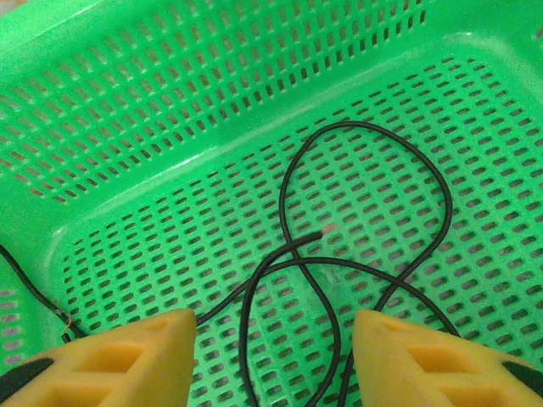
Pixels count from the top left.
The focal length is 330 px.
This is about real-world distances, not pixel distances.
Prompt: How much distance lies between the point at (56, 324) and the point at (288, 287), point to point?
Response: 13.6 cm

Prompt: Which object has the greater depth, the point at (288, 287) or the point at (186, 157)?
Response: The point at (186, 157)

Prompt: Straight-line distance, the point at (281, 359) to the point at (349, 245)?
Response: 6.5 cm

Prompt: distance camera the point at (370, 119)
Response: 18.8 cm

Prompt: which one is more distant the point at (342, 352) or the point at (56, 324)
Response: The point at (56, 324)

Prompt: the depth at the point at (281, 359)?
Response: 16.0 cm

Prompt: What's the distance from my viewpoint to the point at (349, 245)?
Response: 16.9 cm

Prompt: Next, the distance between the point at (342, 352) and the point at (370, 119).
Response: 12.4 cm

